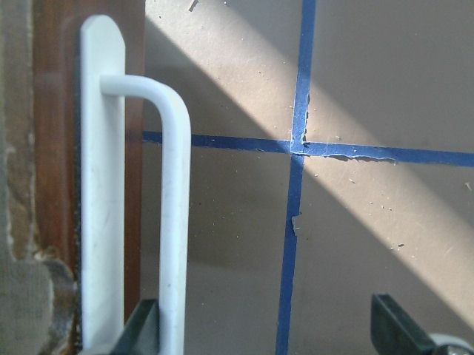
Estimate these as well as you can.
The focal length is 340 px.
Operator: How far left or right of the fingertips is the handle at column 104, row 81?
Robot: 6.2 cm left
Operator: Seen from my wrist camera, is the handle at column 104, row 81 above or below my line, and how far?
Robot: 9.8 cm up
